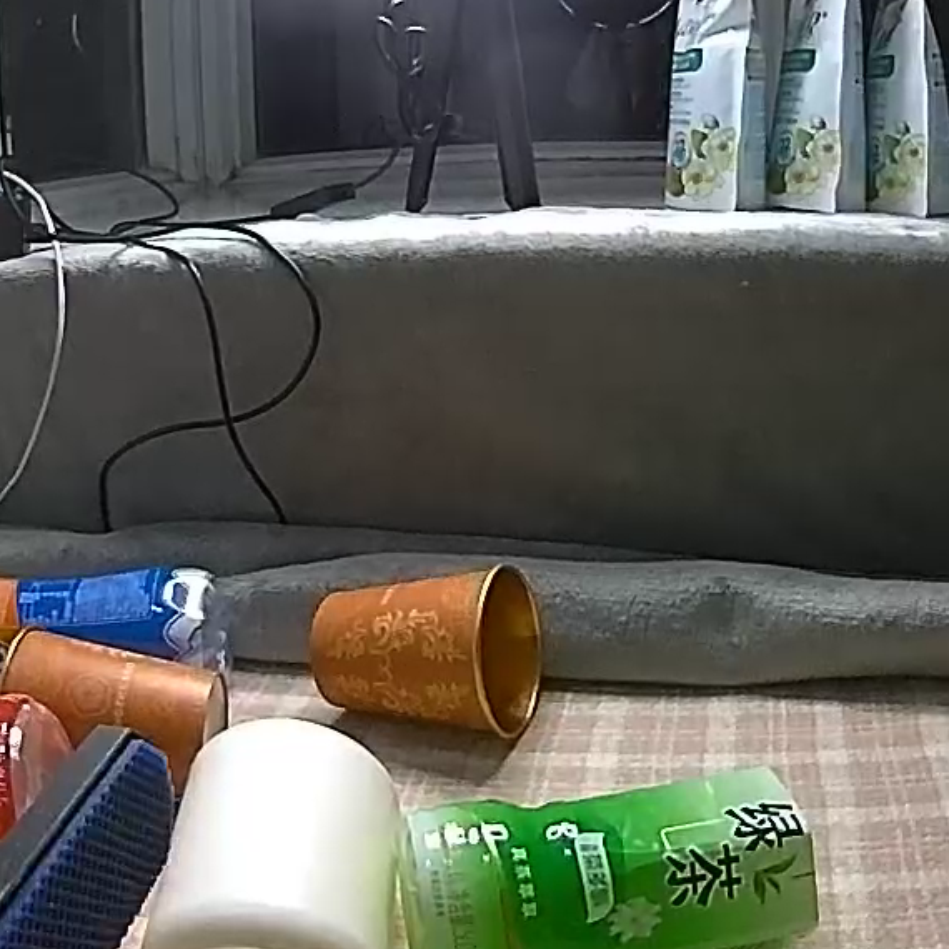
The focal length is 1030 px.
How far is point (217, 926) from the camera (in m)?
0.234
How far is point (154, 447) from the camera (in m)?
0.513
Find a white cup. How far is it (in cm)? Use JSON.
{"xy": [277, 918], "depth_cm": 23.8}
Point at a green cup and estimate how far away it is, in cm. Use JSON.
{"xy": [615, 888], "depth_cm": 26.9}
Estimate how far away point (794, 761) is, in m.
0.403
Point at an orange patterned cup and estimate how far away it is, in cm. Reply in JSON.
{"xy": [432, 651], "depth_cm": 40.3}
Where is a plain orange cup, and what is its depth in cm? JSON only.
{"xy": [115, 688], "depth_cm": 35.7}
